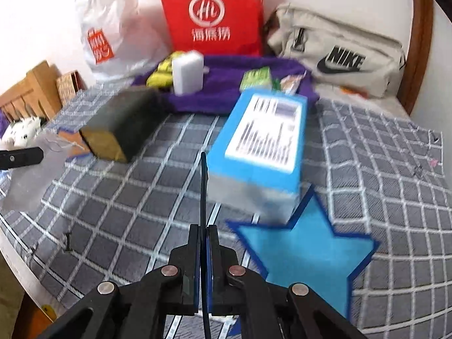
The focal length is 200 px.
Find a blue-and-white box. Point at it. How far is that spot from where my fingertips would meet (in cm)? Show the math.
Where the fingertips would meet: pixel (204, 234), depth ≈ 12.9 cm
Blue-and-white box: pixel (256, 154), depth ≈ 17.8 cm
Ahead = object depth - fingertip depth = 17.8 - 12.9 = 4.9 cm
Right of the fingertips ≈ 4.7 cm
Down from the fingertips ≈ -5.8 cm
Straight-line distance = √(ahead² + right² + down²) = √(4.9² + 4.7² + (-5.8)²) = 8.9 cm
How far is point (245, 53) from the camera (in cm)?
40.6
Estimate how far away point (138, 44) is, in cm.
40.8
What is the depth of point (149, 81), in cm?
36.4
